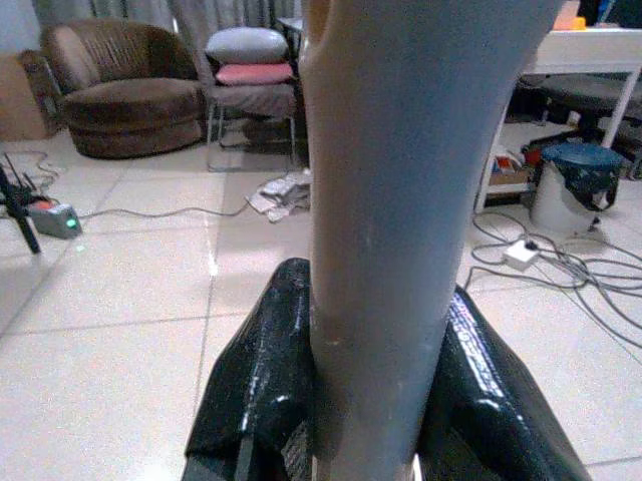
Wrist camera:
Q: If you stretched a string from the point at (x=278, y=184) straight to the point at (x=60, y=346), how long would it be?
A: ~90.6 centimetres
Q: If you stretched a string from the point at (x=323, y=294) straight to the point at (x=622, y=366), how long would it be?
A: ~114.0 centimetres
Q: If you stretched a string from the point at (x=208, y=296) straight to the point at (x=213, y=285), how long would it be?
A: ~4.7 centimetres
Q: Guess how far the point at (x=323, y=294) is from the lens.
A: ~5.9 centimetres
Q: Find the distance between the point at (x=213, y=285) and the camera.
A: ~117.6 centimetres
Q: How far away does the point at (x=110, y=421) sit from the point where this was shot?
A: ~81.8 centimetres
